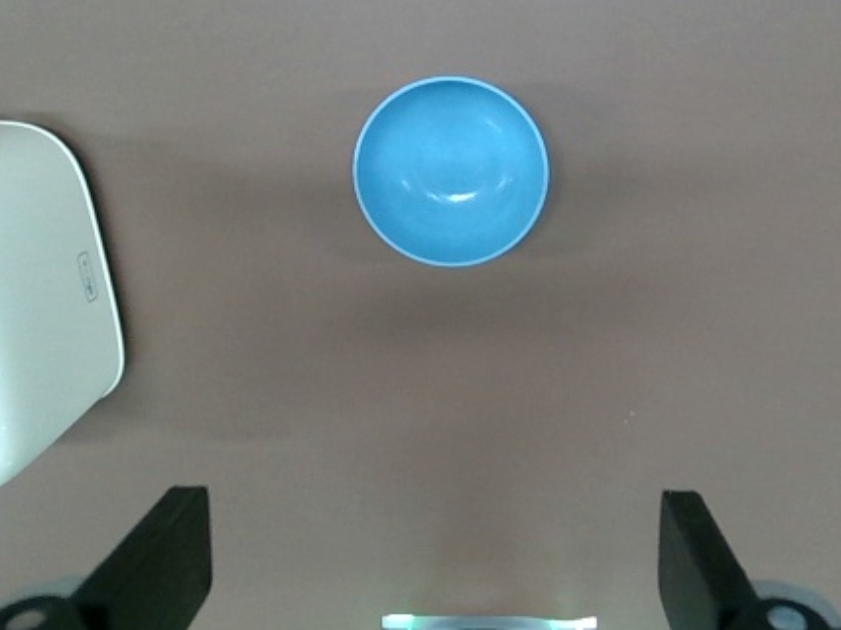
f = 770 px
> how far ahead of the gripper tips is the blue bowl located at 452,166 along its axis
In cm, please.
40.5 centimeters.
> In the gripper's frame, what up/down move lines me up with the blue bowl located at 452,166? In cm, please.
Up by 6.6 centimeters.
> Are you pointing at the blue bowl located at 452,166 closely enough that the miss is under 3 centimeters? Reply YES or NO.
NO.
